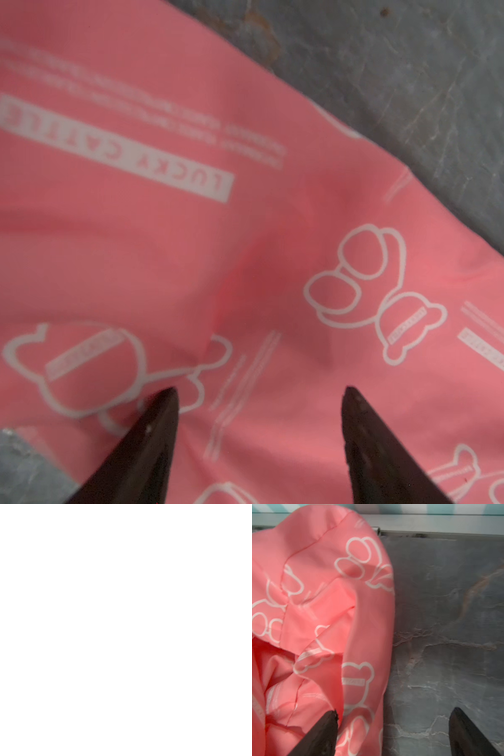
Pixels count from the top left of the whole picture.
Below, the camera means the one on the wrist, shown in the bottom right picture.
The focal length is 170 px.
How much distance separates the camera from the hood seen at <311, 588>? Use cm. 13.2 centimetres
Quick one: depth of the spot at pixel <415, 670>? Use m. 0.154 metres
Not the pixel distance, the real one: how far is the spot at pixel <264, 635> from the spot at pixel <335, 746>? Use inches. 4.3 inches
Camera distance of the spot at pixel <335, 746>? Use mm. 97 millimetres
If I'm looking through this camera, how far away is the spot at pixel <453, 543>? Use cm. 16.2 centimetres
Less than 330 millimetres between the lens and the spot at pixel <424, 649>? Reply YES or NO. YES
